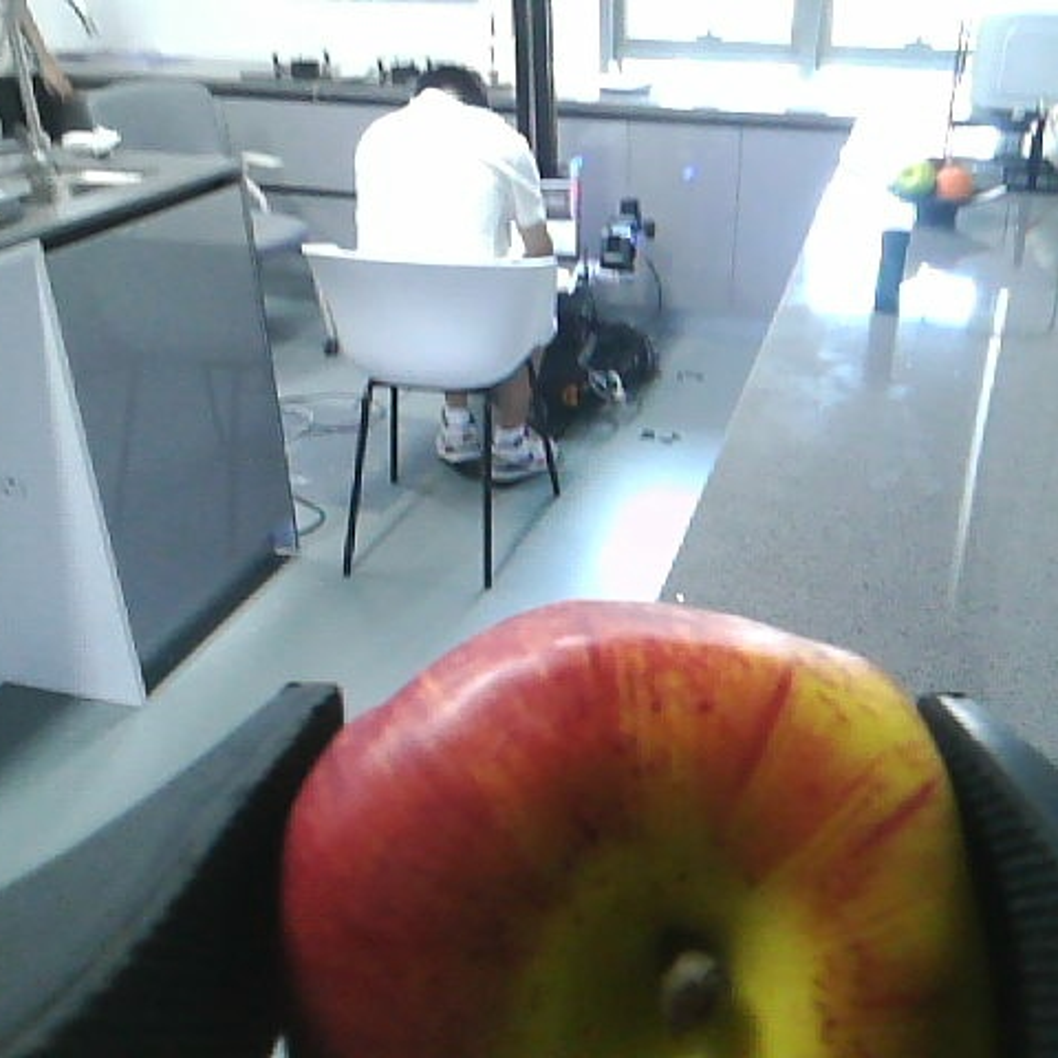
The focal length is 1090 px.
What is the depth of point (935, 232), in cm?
217.8
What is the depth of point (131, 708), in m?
2.123
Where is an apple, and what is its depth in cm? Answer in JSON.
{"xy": [640, 827], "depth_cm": 9.5}
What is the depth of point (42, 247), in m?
1.740
